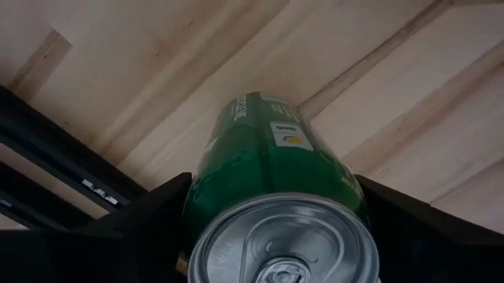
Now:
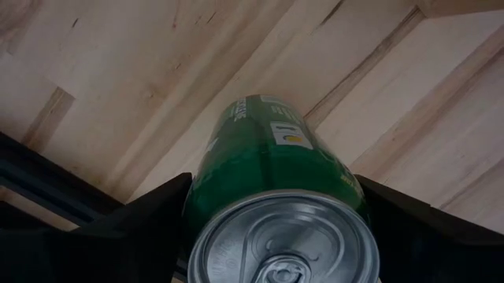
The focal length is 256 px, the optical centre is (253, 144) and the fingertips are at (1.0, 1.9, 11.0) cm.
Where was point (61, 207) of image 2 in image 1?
[48, 162]
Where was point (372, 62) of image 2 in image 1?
[391, 46]
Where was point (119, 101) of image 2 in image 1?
[121, 54]
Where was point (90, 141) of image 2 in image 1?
[85, 94]
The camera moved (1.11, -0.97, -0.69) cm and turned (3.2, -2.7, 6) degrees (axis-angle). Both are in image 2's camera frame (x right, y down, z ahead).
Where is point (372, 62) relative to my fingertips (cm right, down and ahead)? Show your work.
Match in image 1: (391, 46)
Lens distortion: small
With the camera's turn undone = (391, 46) rotated by (-3.2, 2.7, -6) degrees = (393, 45)
Parallax in x = 393 - 372 = 21 px
Pixels from centre = 393 - 253 = 140 px
Depth = (focal length * move right - pixels from centre * move ahead) / parallax = (256 * 1.11 - 140 * (-0.69)) / 21 = (284.16 - (-96.6)) / 21 = 380.76 / 21 = 18.1 cm
Right of the camera = (x - centre x) * depth / focal length = (372 - 253) * 18.1 / 256 = 8.4 cm
Down from the camera = (y - centre y) * depth / focal length = (62 - 144) * 18.1 / 256 = -5.8 cm
From the fingertips = (right, down, depth) - fingertips = (8.4, -5.8, 18.1) - (1.0, 1.9, 11.0) = (7.4, -7.7, 7.1) cm
Would closing now pinch that exact spot? no
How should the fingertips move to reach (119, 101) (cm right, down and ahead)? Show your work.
Match in image 1: (121, 54)
Lens distortion: small
With the camera's turn undone = (121, 54) rotated by (-3.2, 2.7, -6) degrees = (130, 85)
Parallax in y = 85 - 101 = -16 px
Pixels from centre = 85 - 144 = -59 px
Depth = (focal length * move down - pixels from centre * move ahead) / parallax = (256 * (-0.97) - (-59) * (-0.69)) / (-16) = (-248.32 - 40.71) / (-16) = -289.03 / (-16) = 18.1 cm
Right of the camera = (x - centre x) * depth / focal length = (119 - 253) * 18.1 / 256 = -9.5 cm
Down from the camera = (y - centre y) * depth / focal length = (101 - 144) * 18.1 / 256 = -3.0 cm
From the fingertips = (right, down, depth) - fingertips = (-9.5, -3.0, 18.1) - (1.0, 1.9, 11.0) = (-10.5, -4.9, 7.1) cm
Would closing now pinch that exact spot? no
